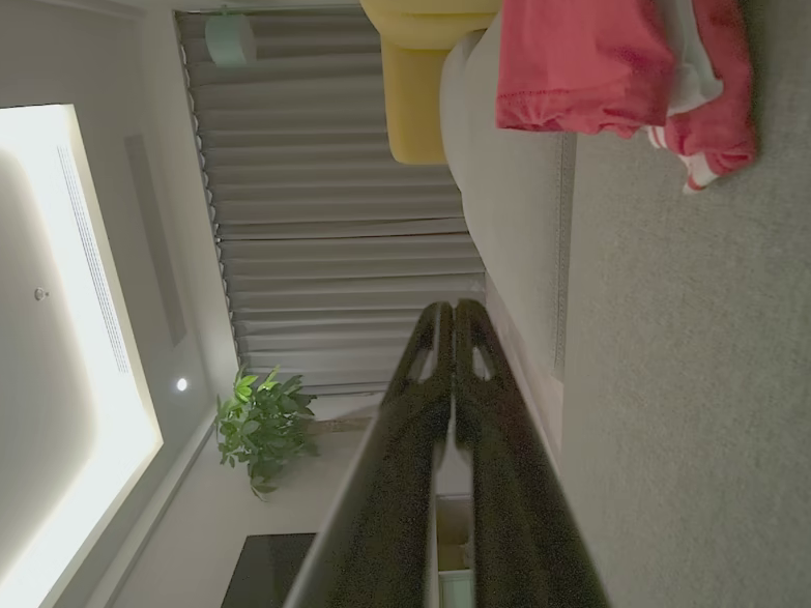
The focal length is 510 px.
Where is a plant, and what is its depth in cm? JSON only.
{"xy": [262, 423], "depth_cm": 335.9}
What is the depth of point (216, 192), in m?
3.67
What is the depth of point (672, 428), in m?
0.22
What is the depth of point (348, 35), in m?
3.35
